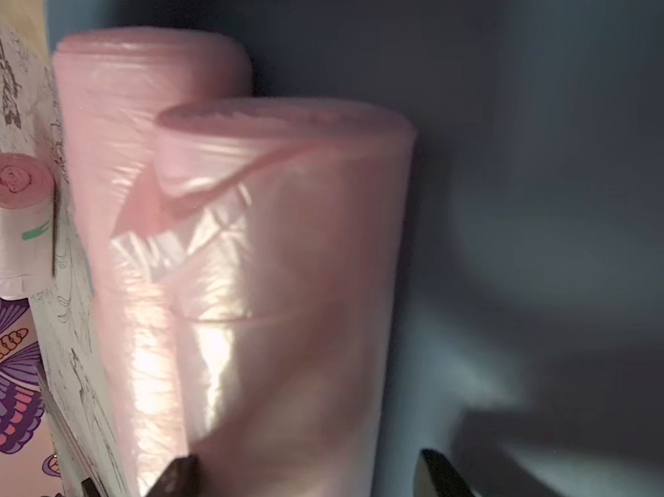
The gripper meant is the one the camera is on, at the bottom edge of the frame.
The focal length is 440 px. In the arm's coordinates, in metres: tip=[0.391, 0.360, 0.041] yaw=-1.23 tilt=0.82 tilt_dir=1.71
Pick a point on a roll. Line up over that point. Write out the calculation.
Roll: pixel (13, 178)
Spot straight below the gripper: (310, 481)
Error right in the picture ≈ -0.302 m
Error up in the picture ≈ 0.017 m
Picture right, in the arm's axes = (cos(yaw), sin(yaw)) = (cos(-1.23), sin(-1.23)) = (0.334, -0.942)
Picture up, in the arm's axes = (-sin(yaw), cos(yaw)) = (0.942, 0.334)
Move = error right × picture right + error up × picture up = -0.302 × (0.334, -0.942) + 0.017 × (0.942, 0.334) = (-0.085, 0.290) m
New position = tip + move = (0.391, 0.360) + (-0.085, 0.290) = (0.306, 0.650) m
Distance to move = √((-0.085)² + 0.290²) = 0.302 m
Already lined up (within 0.02 m)? 0.302 ≥ 0.02, so no
